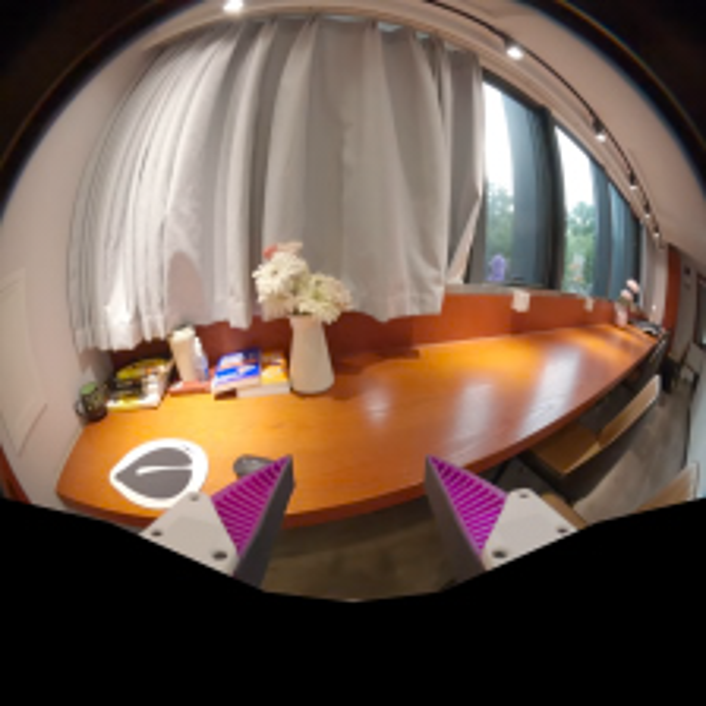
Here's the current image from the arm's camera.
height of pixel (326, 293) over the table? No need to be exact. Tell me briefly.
It's 0.28m up.
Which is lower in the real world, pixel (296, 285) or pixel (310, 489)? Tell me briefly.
Pixel (310, 489) is lower.
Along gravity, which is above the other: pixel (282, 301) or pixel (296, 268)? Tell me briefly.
It's pixel (296, 268).
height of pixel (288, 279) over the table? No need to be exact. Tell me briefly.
It's 0.32m up.
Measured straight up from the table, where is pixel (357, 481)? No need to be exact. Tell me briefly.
Its height is 0.00m.
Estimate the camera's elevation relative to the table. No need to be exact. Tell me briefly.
The camera is at 0.40m.
